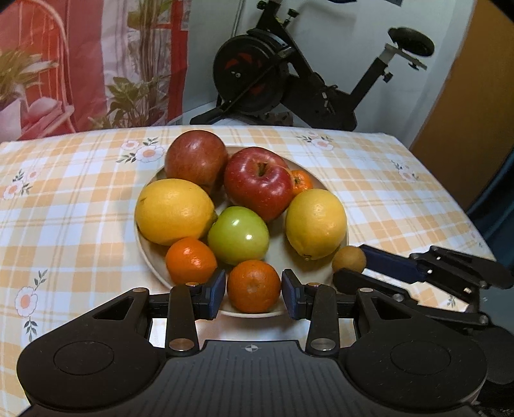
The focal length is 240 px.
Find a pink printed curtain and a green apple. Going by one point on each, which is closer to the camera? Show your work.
Pink printed curtain: pixel (80, 64), depth: about 38.1 cm
Green apple: pixel (238, 236), depth: about 17.3 cm
Compare the depths: 17.3 < 38.1
Answer: green apple
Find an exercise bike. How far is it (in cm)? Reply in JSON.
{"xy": [289, 74], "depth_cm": 102.6}
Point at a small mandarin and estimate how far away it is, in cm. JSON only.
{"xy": [301, 182], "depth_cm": 24.3}
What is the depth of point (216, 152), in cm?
20.9
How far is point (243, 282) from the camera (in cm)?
13.7
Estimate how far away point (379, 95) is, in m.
1.04
